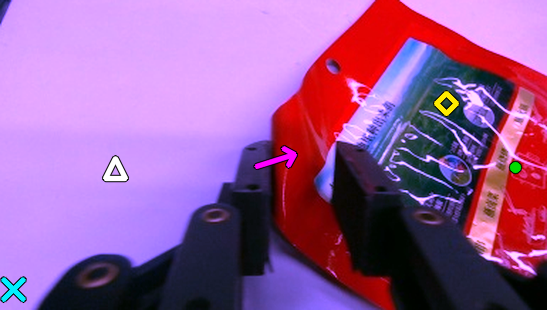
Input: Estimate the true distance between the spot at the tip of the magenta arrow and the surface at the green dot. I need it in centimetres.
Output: 10.5 centimetres.
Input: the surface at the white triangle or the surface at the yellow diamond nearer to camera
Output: The surface at the white triangle.
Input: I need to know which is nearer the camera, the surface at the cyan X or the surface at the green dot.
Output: The surface at the cyan X.
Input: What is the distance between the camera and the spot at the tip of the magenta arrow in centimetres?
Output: 9.7 centimetres.
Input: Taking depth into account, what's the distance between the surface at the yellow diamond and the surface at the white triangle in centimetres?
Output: 14.7 centimetres.
